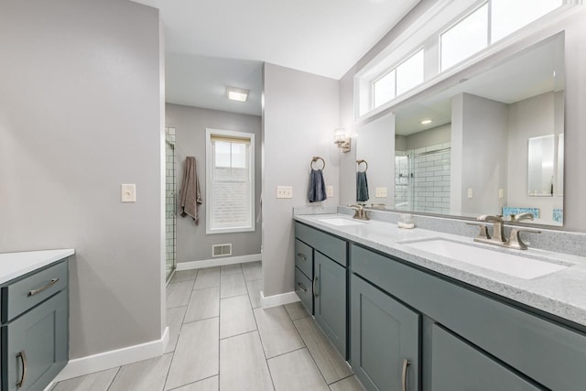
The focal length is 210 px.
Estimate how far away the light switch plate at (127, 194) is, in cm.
145.3
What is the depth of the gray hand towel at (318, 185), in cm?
224.4
